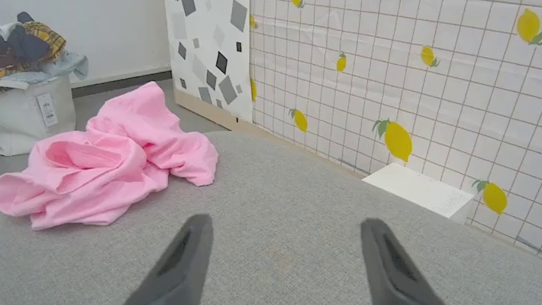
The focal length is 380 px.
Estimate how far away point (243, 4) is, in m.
1.161
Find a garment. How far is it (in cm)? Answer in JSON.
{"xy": [98, 169], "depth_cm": 37.8}
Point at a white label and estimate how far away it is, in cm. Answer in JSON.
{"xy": [46, 106], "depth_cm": 126.4}
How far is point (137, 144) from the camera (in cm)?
41.5
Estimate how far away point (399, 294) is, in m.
0.082
